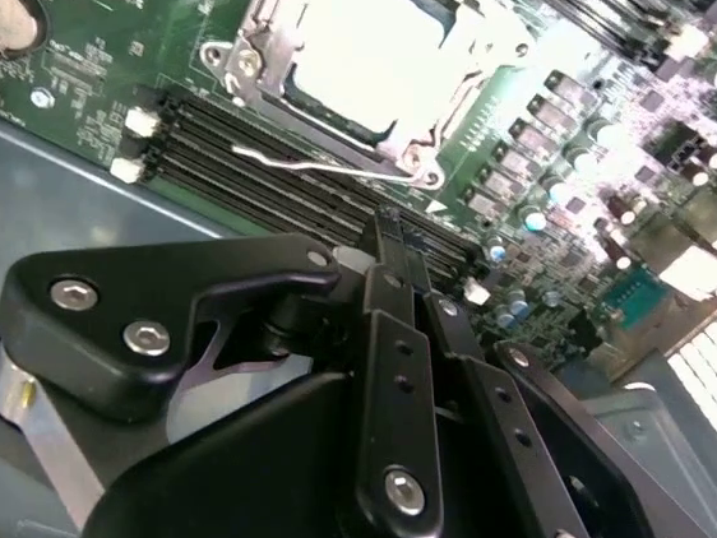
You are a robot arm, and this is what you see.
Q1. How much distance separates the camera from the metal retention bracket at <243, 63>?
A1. 178 mm

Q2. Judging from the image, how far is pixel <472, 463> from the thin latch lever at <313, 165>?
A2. 144 mm

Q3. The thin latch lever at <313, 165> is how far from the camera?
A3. 201 mm

